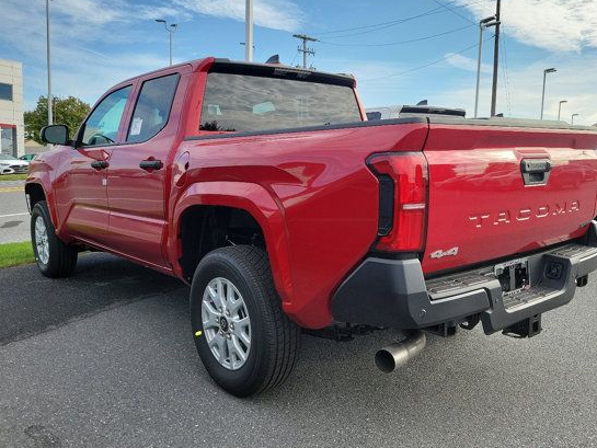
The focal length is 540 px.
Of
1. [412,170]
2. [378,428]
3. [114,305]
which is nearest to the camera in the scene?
[412,170]

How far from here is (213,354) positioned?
3.26 m

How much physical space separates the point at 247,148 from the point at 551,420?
2.18m

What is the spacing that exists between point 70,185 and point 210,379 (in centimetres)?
283

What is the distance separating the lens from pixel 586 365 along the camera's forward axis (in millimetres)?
3530

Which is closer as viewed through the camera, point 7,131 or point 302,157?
point 302,157

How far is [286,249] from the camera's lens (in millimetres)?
2730

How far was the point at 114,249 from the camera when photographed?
4.75 m

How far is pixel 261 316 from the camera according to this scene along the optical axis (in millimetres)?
2834

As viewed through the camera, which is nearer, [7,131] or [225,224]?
[225,224]

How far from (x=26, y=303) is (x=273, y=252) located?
3.25 metres

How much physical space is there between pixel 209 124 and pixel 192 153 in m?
0.50

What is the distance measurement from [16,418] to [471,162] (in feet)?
8.71

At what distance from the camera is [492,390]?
317 cm

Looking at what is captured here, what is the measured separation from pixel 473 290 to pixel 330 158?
2.95 ft

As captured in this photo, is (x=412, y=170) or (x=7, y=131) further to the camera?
(x=7, y=131)

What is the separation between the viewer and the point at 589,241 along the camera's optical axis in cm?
349

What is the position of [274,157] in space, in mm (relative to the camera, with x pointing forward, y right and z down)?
(2779, -122, -339)

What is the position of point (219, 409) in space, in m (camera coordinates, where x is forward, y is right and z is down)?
(2.99, -0.43, 1.02)

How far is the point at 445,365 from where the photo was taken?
3523 mm

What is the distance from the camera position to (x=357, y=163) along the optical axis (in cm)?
236

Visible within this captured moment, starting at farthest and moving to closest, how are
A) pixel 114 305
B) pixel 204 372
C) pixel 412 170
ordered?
pixel 114 305
pixel 204 372
pixel 412 170

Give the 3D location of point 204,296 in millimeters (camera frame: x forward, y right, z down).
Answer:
(3317, -571, 439)
